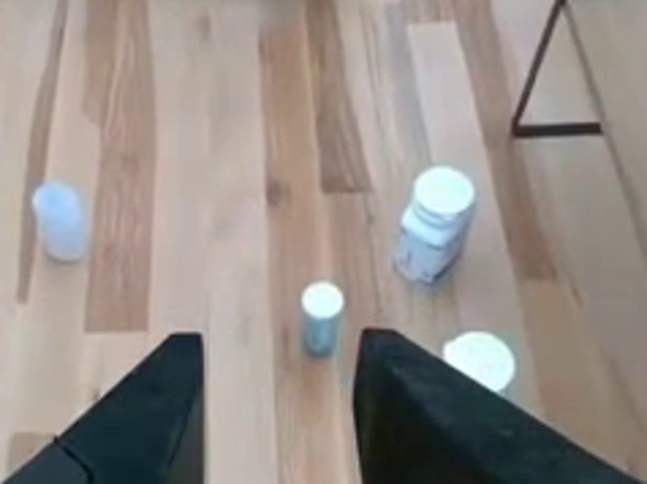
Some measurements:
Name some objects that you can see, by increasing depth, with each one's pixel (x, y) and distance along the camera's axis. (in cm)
1. translucent white bottle: [322, 303]; 56.5 cm
2. white bottle cap: [322, 300]; 56.6 cm
3. translucent white bottle: [439, 213]; 57.4 cm
4. white bottle cap: [444, 194]; 57.9 cm
5. translucent white bottle: [63, 229]; 64.1 cm

